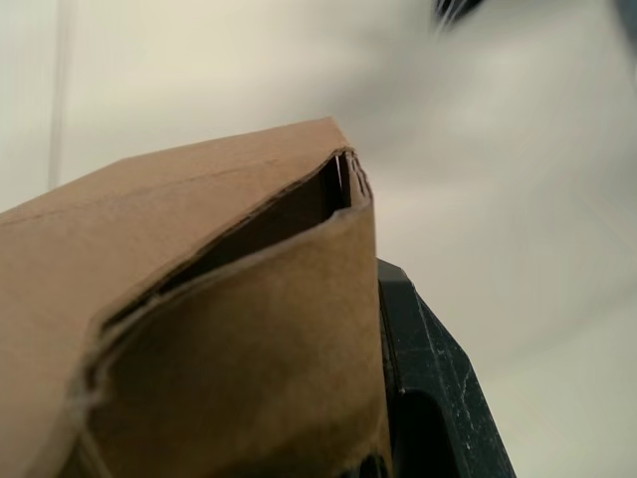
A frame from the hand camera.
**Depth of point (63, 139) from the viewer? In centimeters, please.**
27.3 centimeters

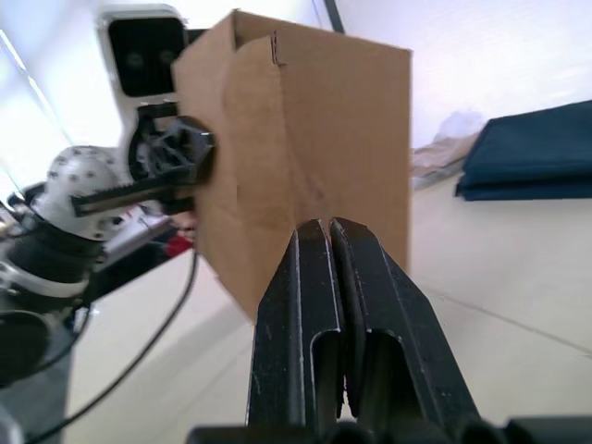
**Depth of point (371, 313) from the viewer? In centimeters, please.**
6.0 centimeters

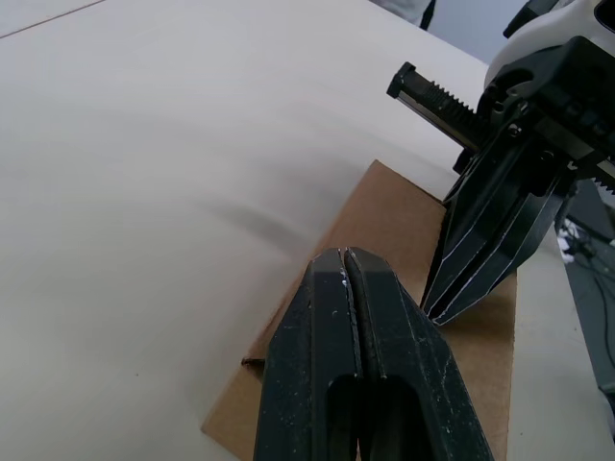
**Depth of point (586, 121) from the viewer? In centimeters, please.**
11.2 centimeters

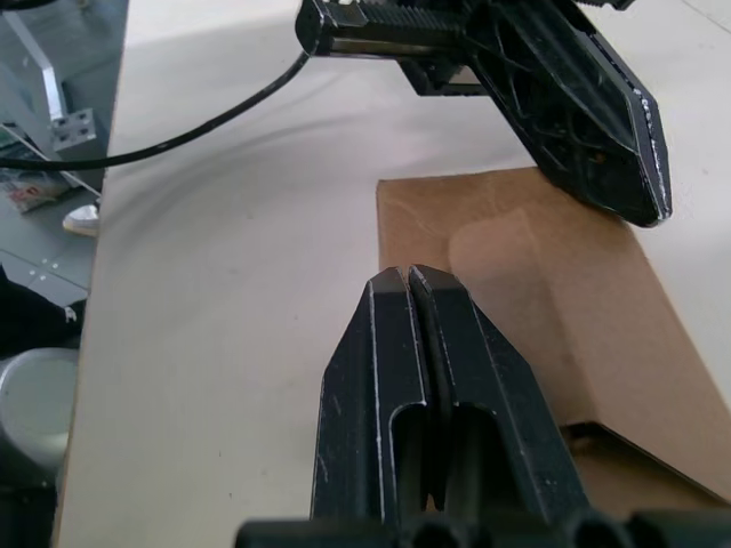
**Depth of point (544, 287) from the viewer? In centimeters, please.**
9.8 centimeters

